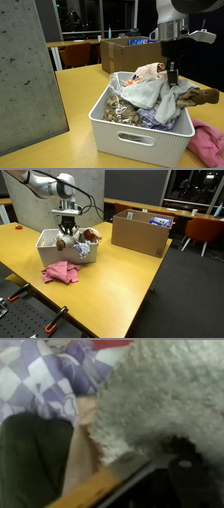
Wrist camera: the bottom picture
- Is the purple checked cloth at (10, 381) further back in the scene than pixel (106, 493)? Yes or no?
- yes
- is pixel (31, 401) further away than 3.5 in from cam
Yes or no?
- yes
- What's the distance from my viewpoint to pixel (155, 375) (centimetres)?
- Looks like 14.4 cm.
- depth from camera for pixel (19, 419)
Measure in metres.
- About 0.177 m.
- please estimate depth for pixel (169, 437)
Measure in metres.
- Its depth is about 0.147 m.
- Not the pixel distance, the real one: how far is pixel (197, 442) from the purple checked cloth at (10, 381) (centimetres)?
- About 9.9 cm apart.
